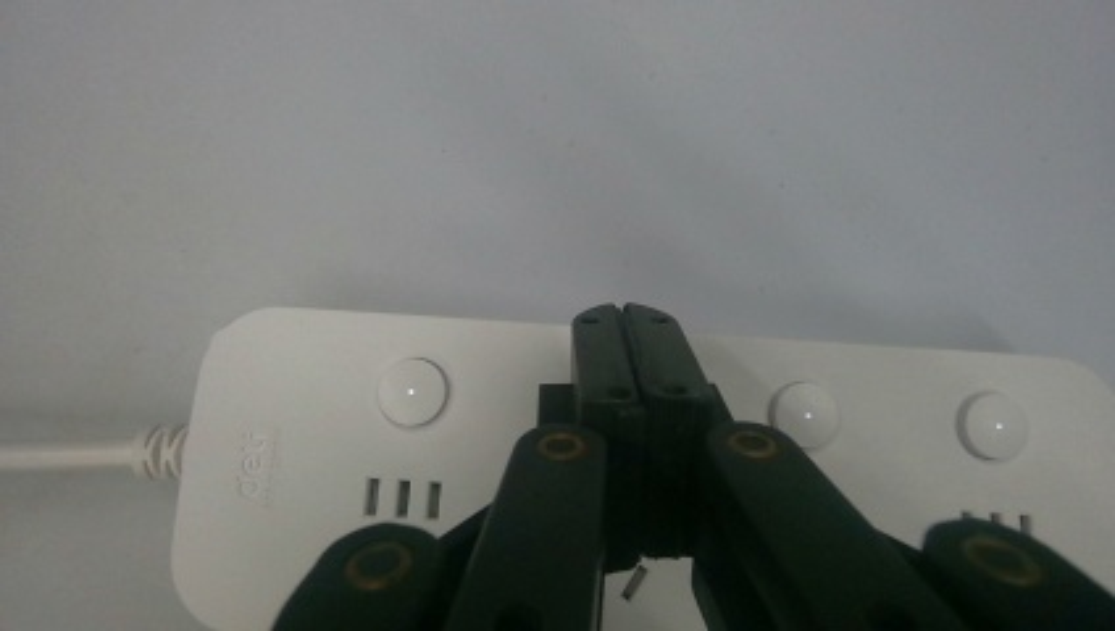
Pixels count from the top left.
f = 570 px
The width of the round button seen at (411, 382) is 0.5 inches.
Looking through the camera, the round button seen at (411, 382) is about 4.7 inches away.
